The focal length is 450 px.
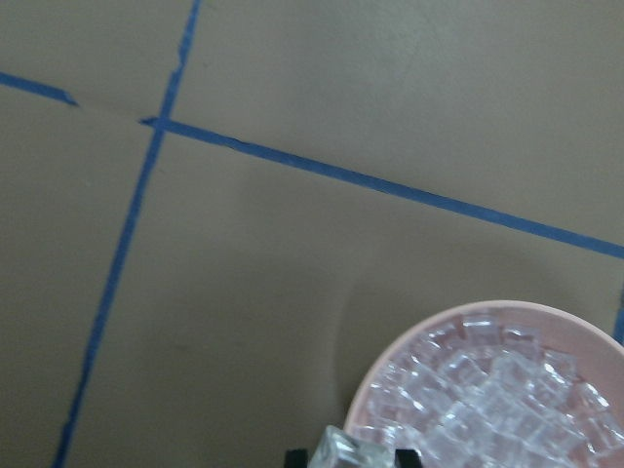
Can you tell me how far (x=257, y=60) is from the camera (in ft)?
1.251

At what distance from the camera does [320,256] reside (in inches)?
14.57

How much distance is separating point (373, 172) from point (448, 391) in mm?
177

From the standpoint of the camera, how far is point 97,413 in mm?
363

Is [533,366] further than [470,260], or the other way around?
[470,260]

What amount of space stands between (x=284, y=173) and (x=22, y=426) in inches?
11.63

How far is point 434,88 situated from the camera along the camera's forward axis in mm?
378

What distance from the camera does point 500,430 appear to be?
30.2 cm

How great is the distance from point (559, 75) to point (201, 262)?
338 mm

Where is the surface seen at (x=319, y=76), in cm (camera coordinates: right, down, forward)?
(0.5, -13.2, 38.0)

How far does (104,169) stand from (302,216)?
0.170 metres

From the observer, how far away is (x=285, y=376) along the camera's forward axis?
363mm

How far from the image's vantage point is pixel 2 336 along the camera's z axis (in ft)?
1.207

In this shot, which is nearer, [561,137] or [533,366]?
[533,366]

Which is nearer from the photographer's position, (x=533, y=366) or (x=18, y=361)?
(x=533, y=366)

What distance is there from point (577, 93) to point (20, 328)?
1.643ft

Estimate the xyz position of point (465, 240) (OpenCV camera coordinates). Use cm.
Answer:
(12.5, 0.6, 36.9)

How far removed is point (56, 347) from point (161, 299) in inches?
3.70

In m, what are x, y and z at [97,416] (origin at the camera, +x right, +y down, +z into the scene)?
(-0.173, 0.149, 0.363)

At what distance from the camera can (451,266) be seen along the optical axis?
0.368m

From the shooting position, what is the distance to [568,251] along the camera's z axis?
1.207 feet
